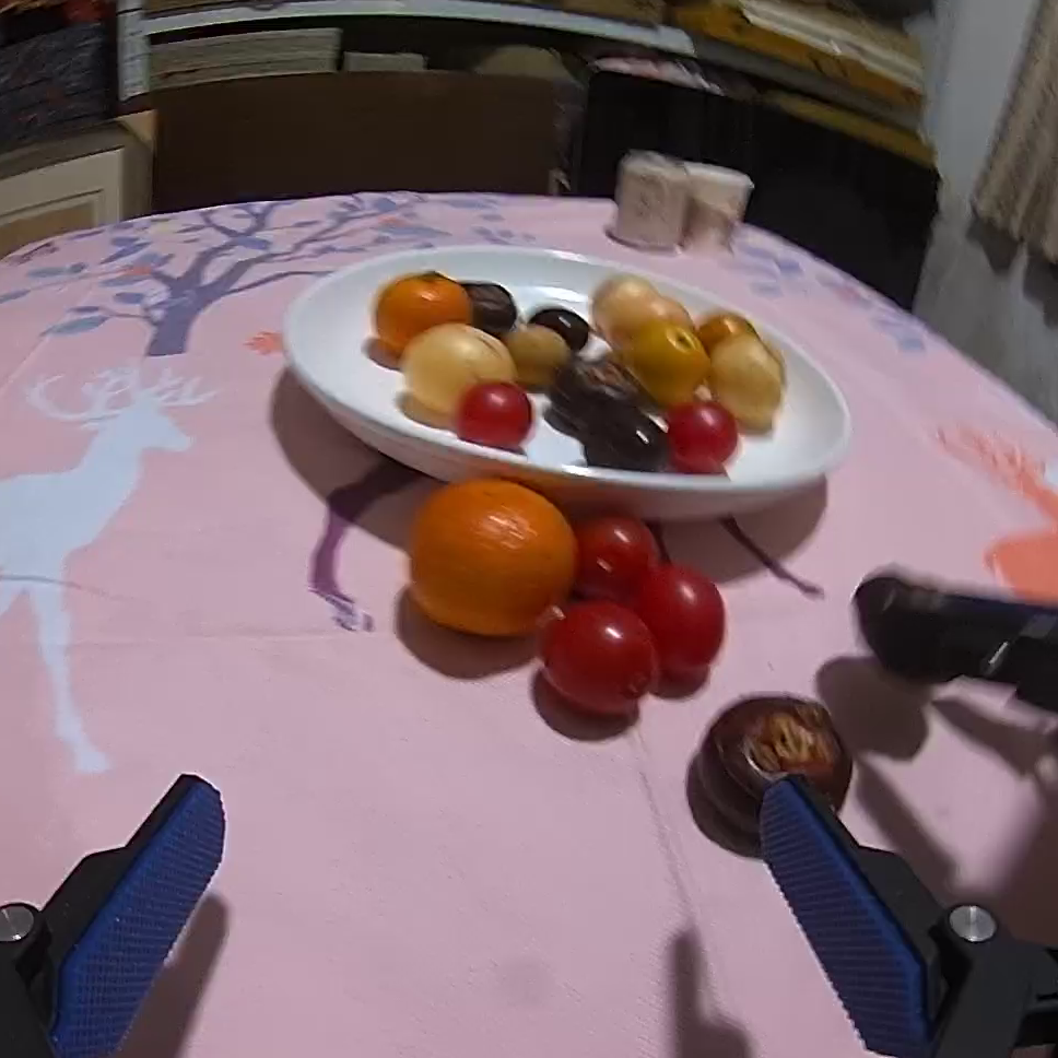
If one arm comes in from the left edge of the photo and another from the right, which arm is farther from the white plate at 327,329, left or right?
Right.
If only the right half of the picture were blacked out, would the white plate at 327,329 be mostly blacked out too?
No.
